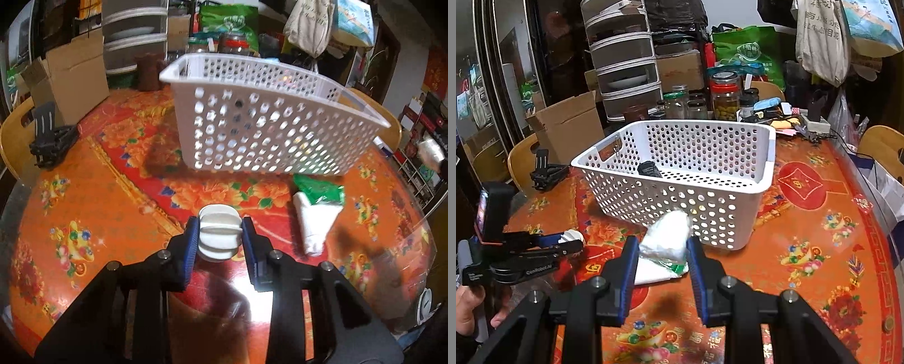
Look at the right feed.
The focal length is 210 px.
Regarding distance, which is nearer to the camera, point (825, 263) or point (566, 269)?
point (825, 263)

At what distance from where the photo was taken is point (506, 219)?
153 mm

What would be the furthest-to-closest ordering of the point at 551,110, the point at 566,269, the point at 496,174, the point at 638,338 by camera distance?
the point at 496,174, the point at 551,110, the point at 566,269, the point at 638,338

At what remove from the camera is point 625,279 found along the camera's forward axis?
77 mm

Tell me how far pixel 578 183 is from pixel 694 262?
19.39 inches

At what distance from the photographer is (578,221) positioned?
0.38 metres

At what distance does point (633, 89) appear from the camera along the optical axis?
667 millimetres

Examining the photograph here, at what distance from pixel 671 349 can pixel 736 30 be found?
49.81 inches

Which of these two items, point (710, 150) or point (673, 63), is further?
point (673, 63)

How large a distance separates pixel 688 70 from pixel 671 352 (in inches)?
43.57

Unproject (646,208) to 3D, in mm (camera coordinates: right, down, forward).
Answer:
(-46, 37, 285)

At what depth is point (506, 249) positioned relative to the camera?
15.3cm

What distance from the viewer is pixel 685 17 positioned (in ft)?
2.77

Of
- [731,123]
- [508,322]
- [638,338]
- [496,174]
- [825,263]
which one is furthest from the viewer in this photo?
[496,174]

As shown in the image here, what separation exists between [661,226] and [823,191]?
1.271 feet

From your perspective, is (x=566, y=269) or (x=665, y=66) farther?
(x=665, y=66)

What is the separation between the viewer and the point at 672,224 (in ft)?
0.40

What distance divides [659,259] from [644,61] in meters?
0.70

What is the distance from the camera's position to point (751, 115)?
2.219 feet

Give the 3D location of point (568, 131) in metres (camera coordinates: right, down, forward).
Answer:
(-0.345, -0.163, 0.573)

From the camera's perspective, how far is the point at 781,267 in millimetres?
244

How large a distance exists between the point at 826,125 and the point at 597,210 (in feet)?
2.44

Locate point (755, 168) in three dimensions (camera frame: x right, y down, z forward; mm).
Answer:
(147, -26, 387)
